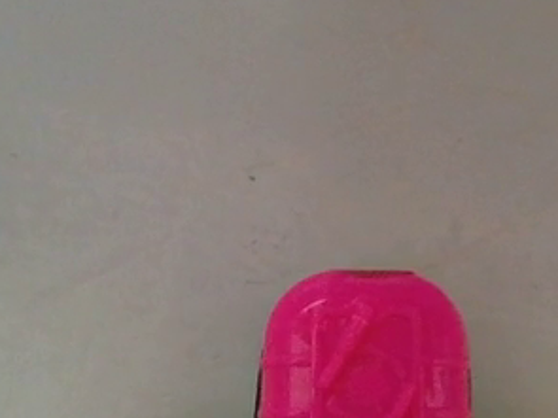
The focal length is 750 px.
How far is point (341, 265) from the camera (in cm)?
12.1
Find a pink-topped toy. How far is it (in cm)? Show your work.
Location: (364, 415)
Edges: (261, 394), (470, 394)
Apparent size = 470 - 261 = 209 px
True size ≈ 2.4 cm
Depth = focal length · true size / apparent size = 750 · 2.4 / 209 = 8.6 cm
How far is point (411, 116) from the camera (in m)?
0.12
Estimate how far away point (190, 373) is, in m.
0.12
